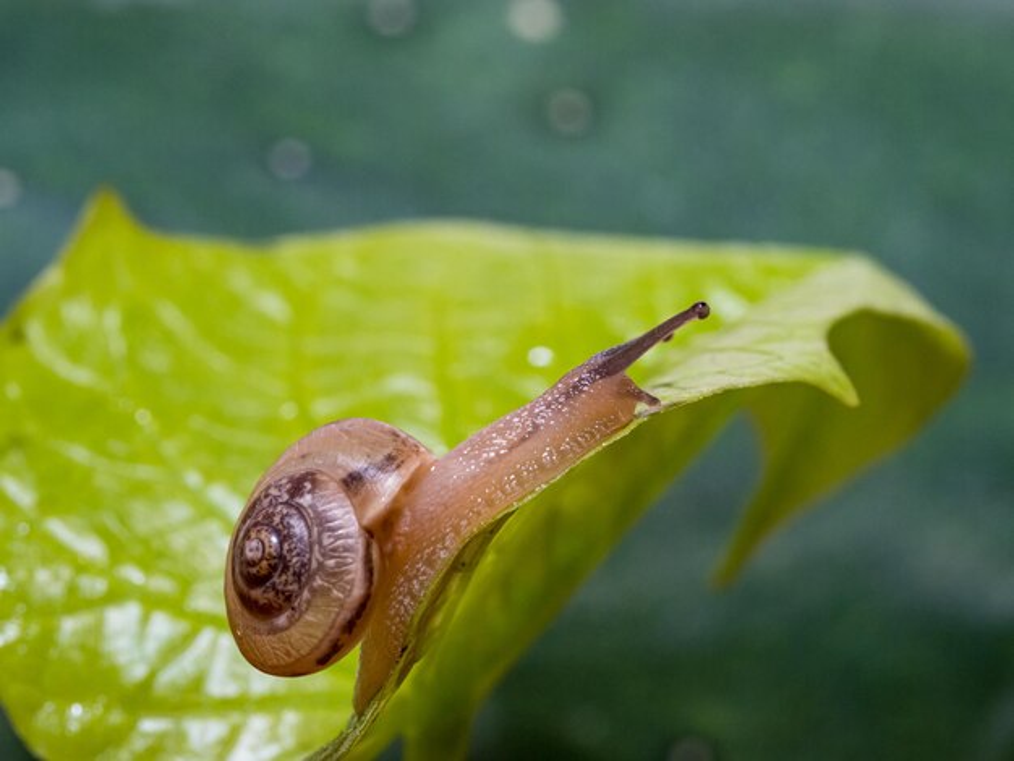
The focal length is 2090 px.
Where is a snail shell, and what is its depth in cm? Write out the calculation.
Pixel: (316, 544)
Edge pixels: (258, 667), (371, 421)
Apparent size = √((371 - 258)² + (667 - 421)²) = 271 px
Physical size ≈ 1.5 cm
Depth = focal length · physical size / apparent size = 2090 · 1.5 / 271 = 11.6 cm
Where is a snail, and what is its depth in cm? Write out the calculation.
Pixel: (400, 518)
Edge pixels: (232, 629), (708, 311)
Apparent size = √((708 - 232)² + (629 - 311)²) = 572 px
Physical size ≈ 3.2 cm
Depth = focal length · physical size / apparent size = 2090 · 3.2 / 572 = 11.7 cm
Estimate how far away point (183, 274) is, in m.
0.150
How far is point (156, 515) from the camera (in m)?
0.134
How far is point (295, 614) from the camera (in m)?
0.114
